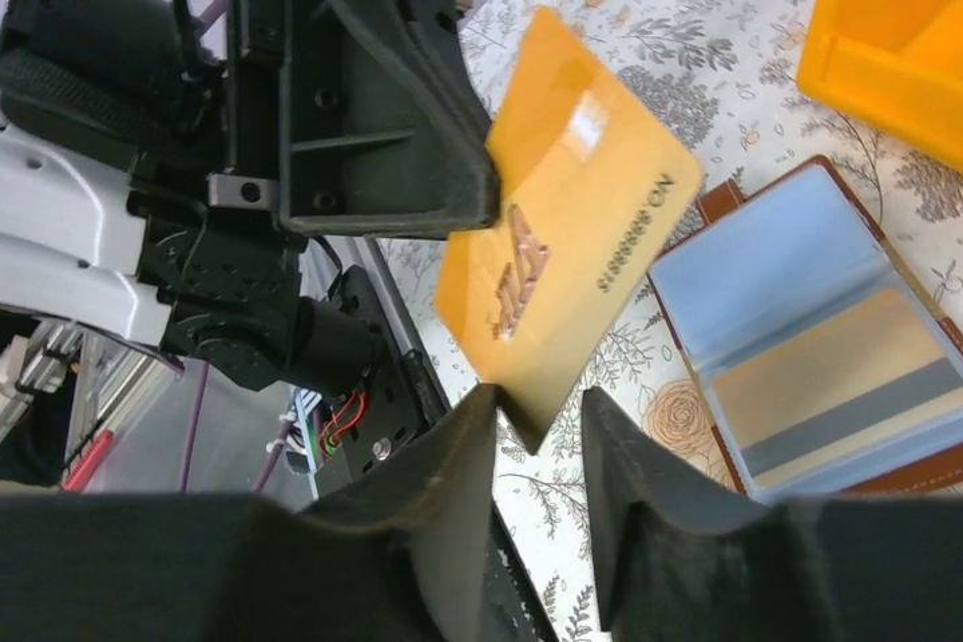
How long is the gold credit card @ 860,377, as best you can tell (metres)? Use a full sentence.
Judging from the image, the gold credit card @ 860,377 is about 0.086 m long.
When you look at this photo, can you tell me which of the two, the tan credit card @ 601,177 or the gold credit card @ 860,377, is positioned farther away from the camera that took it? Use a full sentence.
As for the tan credit card @ 601,177 and the gold credit card @ 860,377, the farther away is the gold credit card.
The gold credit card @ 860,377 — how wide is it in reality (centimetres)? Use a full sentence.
The true width of the gold credit card @ 860,377 is 5.3 cm.
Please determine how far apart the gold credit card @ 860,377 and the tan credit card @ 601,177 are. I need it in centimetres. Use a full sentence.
In the real scene, the gold credit card @ 860,377 and the tan credit card @ 601,177 are separated by 17.8 cm, point to point.
